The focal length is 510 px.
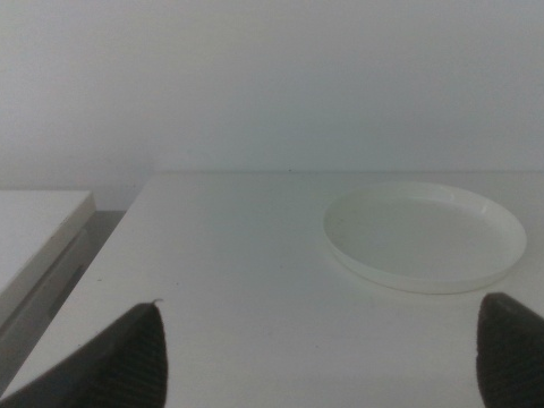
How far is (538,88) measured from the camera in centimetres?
57.4

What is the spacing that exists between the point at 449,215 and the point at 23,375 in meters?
0.391

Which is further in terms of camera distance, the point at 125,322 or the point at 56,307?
the point at 56,307

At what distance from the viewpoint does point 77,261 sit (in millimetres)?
557

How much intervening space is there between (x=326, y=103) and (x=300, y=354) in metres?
0.336

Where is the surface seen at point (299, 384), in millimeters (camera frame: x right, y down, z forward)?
(18, 116, 327)

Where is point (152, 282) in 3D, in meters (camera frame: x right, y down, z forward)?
(-0.099, 0.066, 0.436)

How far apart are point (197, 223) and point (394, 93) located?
0.888 feet

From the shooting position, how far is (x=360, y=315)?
0.384m

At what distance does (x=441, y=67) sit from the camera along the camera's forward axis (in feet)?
1.872

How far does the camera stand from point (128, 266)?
46.2cm

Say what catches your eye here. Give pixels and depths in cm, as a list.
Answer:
- white bowl (425, 236): 47.9 cm

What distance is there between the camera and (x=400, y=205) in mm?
534

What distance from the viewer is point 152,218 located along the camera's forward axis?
1.785 feet

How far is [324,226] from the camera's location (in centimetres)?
47.5

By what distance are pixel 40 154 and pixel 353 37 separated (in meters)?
0.405

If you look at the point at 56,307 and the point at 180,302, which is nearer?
the point at 180,302

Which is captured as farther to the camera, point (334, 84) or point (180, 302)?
point (334, 84)
